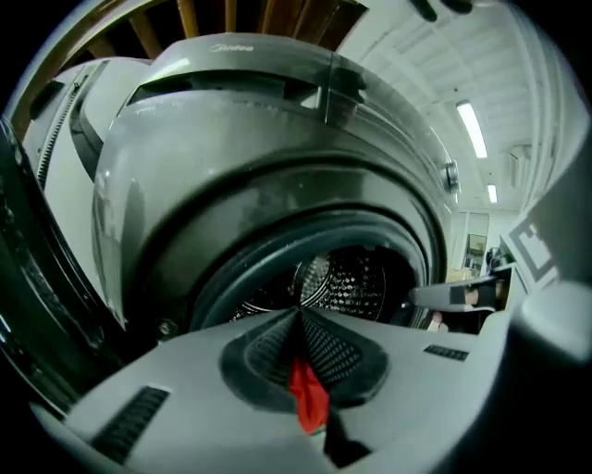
How far does the camera sit from the surface at (x=252, y=255)?
Answer:
10.8 centimetres
Could you estimate how far the surface at (x=277, y=252) is from the camera?
Answer:
11.1 centimetres
Let me know the depth of the surface at (x=368, y=218).
Answer:
12.4 centimetres
How far off is the surface at (x=226, y=294) from whoever took this picture?
Answer:
10.6 centimetres
Please tell me the depth of the surface at (x=212, y=304) as seen from the camera.
Answer:
10.4 centimetres
